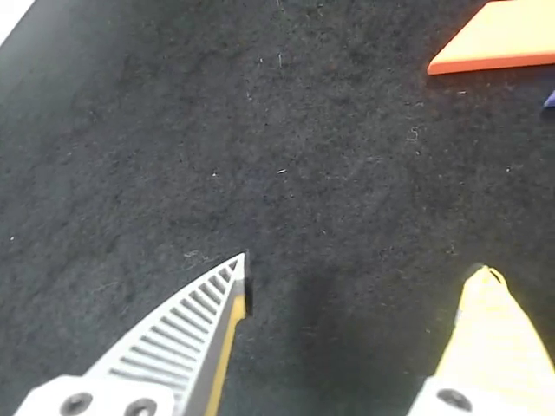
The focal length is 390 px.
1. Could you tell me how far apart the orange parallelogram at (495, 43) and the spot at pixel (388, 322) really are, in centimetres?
About 11.3 cm.
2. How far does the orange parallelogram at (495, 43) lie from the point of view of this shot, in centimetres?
About 15.1 cm.
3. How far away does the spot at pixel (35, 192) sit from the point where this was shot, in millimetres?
About 167 mm.
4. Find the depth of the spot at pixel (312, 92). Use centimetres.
About 16.3 cm.
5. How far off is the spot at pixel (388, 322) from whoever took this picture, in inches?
About 5.5 in.
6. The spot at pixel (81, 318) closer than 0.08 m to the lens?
No.
